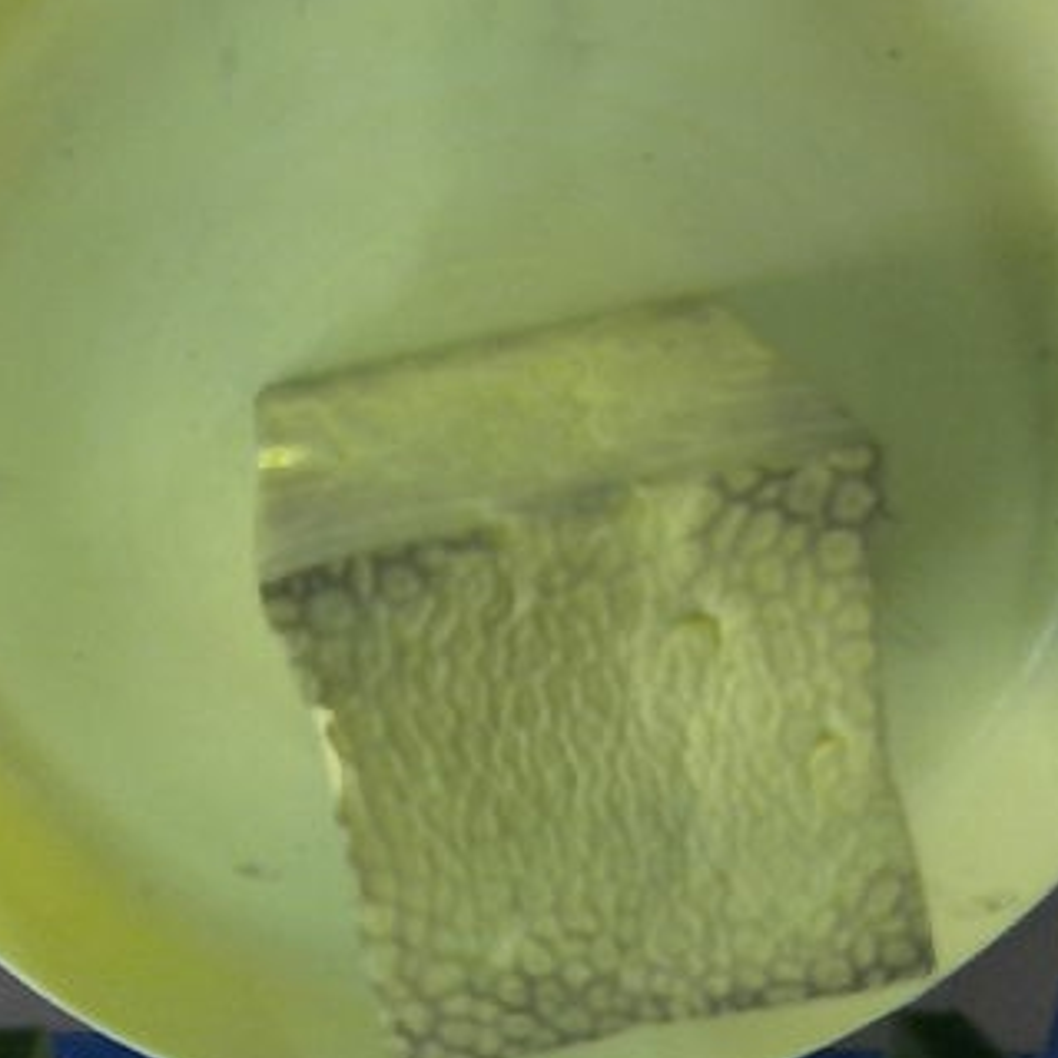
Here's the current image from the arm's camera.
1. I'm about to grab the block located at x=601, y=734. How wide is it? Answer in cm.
Roughly 5.5cm.
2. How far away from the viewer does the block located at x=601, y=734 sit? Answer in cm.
Roughly 15.3cm.
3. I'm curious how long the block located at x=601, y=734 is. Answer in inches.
Roughly 3.3in.
